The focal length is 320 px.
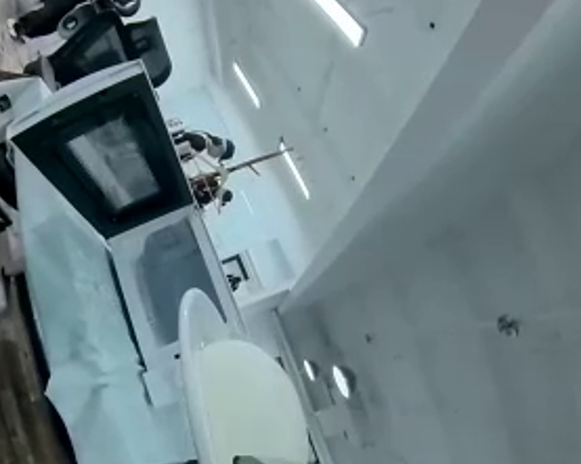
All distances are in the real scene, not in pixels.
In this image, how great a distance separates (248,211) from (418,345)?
2.53 m

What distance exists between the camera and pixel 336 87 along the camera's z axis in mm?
3276

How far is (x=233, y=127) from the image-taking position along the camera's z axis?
4.37 m

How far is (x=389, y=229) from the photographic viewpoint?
2.05m

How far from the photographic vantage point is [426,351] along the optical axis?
2747mm

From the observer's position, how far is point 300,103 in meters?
3.79

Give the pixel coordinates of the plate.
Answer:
[242, 404]

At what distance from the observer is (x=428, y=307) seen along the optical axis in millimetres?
2678

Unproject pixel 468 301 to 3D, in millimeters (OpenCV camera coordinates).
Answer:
(1361, 464, 2312)

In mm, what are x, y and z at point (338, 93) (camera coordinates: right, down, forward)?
(519, -1408, 3288)

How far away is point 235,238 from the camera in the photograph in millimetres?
3981

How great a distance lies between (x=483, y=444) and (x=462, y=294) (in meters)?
1.30

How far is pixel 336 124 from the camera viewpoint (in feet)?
11.34
